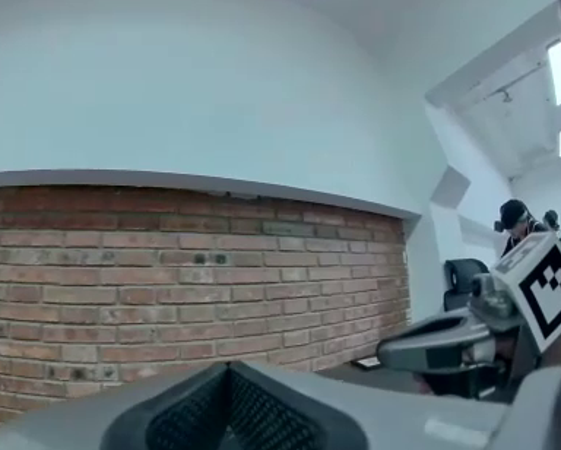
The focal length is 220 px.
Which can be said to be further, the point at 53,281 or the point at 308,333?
the point at 308,333

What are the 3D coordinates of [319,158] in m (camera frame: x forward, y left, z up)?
(0.823, -0.146, 0.243)

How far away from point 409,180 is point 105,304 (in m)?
1.425

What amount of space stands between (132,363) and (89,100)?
0.809 m

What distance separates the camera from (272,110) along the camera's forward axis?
0.779 meters

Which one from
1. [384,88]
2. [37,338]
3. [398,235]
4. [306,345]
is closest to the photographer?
[37,338]

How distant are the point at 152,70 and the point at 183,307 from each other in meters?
0.798

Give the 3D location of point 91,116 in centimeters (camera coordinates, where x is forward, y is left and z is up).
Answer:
(45.2, 51.6, 33.7)

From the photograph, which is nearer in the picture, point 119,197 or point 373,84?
point 119,197

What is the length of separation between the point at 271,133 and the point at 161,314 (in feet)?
2.243

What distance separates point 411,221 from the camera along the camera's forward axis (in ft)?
3.860

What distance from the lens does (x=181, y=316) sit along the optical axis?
565mm

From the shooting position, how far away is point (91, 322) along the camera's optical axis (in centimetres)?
42.3

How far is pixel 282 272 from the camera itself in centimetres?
77.7

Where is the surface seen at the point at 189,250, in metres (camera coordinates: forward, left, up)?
(0.630, 0.277, -0.077)

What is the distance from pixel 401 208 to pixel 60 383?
1.451m

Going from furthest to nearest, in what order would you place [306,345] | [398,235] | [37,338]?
[398,235] → [306,345] → [37,338]

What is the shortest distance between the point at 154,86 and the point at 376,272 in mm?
1160

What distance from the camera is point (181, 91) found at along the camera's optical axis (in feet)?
2.031

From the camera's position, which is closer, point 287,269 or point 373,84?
point 287,269

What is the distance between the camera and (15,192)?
37.2 centimetres

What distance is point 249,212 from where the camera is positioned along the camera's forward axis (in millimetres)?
771

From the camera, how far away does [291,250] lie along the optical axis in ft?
2.688
